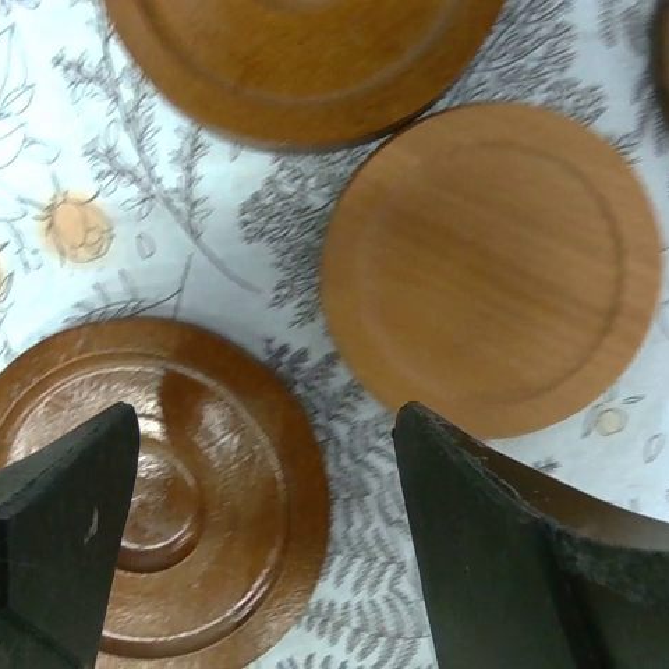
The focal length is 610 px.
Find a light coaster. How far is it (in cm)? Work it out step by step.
Position in the image: (492, 265)
Edge pixels: (331, 212), (652, 321)
Span in the image = sqrt((652 - 331)^2 + (321 - 212)^2) = 339 px
Physical span: about 9.0 cm
Distance from the camera = focal length * physical span / span in the image = 610 * 9.0 / 339 = 16.2 cm
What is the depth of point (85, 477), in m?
0.108
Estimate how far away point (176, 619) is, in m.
0.174
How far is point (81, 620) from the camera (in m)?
0.106
